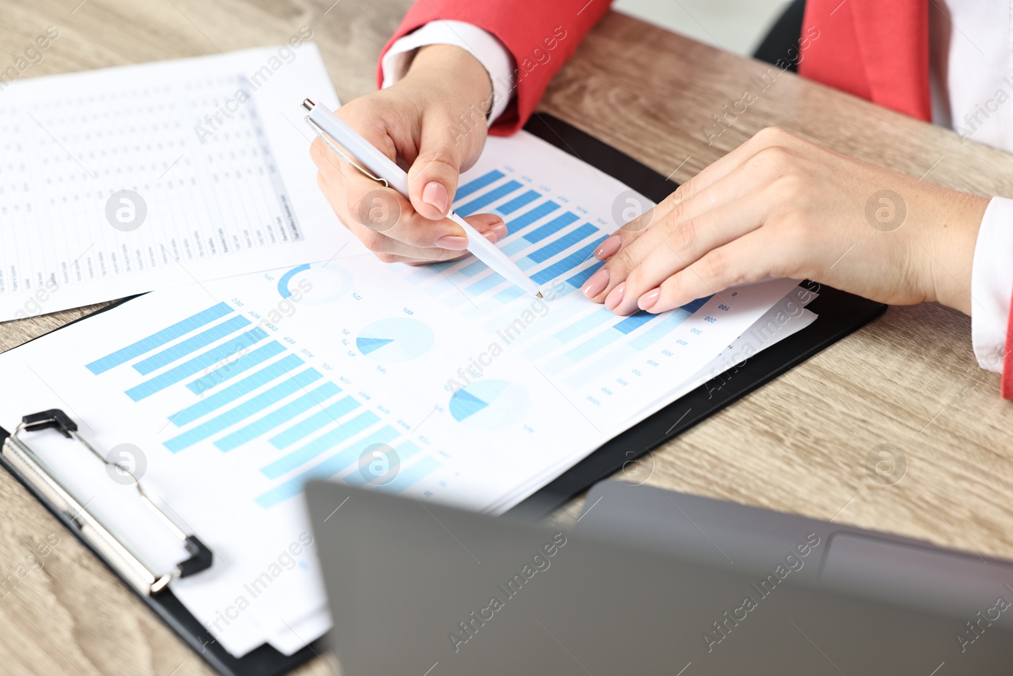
Input: What's the depth of the pen clip at (x=342, y=154) in this frame in cm? Leave out the unit.
Output: 43.8
Input: What is the distance between the camera and the white pen at (x=400, y=185) in cm? Leave out the unit.
Output: 42.9
Input: How far off is the white shirt cuff at (x=467, y=44) from the white pen at (x=400, y=185) in cm? Leave out the unit.
Output: 12.0
Input: depth check: the white shirt cuff at (x=467, y=44) vs point (x=338, y=434), which is farther
Output: white shirt cuff at (x=467, y=44)
Input: Distance of the pen clip at (x=342, y=154) relative to point (x=338, y=434) in cm? Leave out the unit.
Output: 12.6
Input: Any idea how far point (x=362, y=419) is from point (x=955, y=469) in cm? Leave out the unit.
Output: 20.4
